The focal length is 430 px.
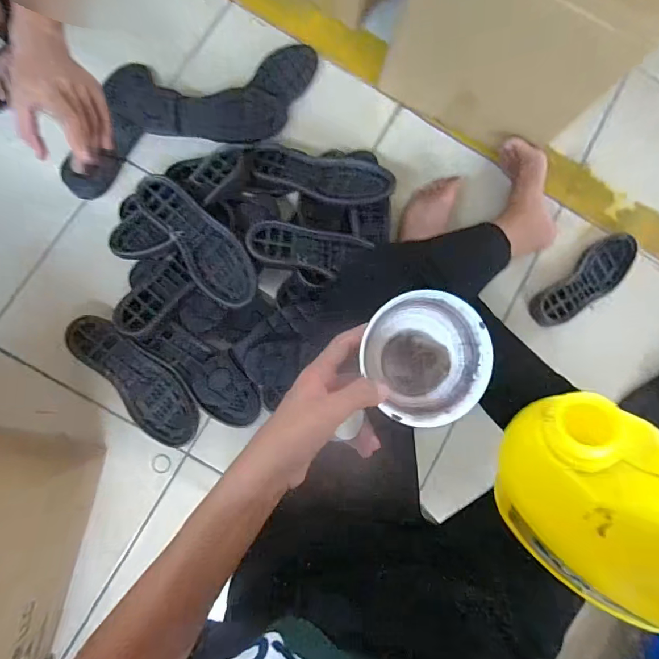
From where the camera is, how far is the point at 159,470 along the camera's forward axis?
2.519ft

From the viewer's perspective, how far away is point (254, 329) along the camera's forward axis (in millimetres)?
766

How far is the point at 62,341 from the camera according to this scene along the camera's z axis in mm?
751

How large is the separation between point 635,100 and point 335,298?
85.5 cm

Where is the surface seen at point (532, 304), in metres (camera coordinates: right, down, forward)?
(0.413, -0.050, 0.864)

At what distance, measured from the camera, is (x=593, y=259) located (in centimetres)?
88.0

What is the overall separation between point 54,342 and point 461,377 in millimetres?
680

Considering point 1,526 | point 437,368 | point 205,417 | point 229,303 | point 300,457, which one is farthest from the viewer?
point 205,417

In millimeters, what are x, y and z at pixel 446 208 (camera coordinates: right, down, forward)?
(226, -234, 826)

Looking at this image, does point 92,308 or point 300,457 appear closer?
point 300,457

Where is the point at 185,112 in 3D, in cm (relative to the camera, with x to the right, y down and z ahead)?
(-26.2, -39.5, 79.6)

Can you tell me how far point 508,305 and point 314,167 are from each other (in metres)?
0.468

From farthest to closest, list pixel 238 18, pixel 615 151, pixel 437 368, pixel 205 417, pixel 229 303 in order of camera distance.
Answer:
1. pixel 615 151
2. pixel 238 18
3. pixel 205 417
4. pixel 229 303
5. pixel 437 368

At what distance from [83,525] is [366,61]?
104.8 cm

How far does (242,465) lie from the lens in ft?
1.089

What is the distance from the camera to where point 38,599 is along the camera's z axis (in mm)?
597

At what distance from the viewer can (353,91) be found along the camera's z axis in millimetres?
845

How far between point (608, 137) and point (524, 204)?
399mm

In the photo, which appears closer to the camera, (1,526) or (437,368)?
(437,368)

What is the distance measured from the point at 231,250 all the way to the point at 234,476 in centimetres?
48.0

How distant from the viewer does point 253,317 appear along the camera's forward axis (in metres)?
0.778

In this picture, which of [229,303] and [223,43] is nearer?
[229,303]

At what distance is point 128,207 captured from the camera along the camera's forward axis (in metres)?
0.779
